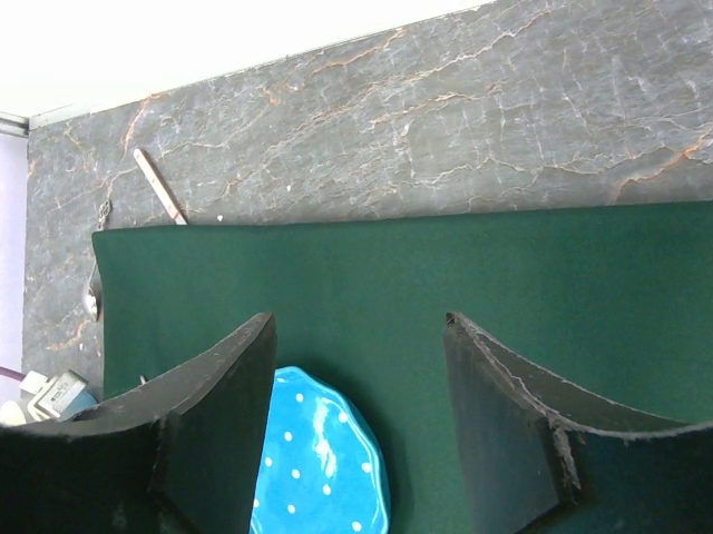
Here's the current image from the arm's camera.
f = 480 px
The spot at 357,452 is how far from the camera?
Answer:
Roughly 0.38 m.
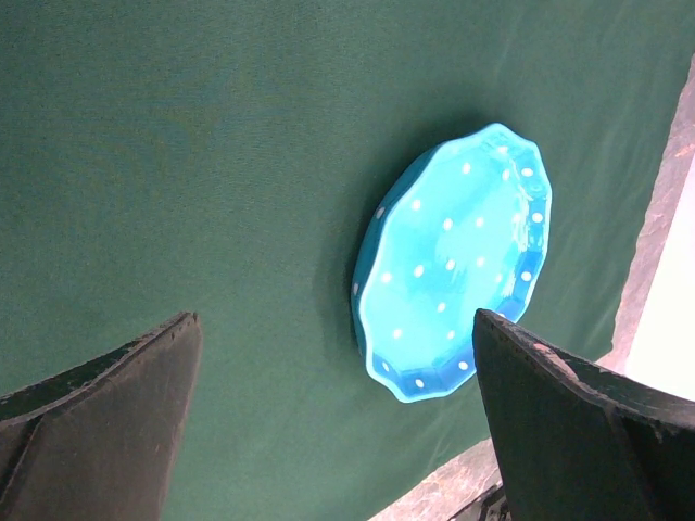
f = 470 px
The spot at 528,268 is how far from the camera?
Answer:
Roughly 0.39 m.
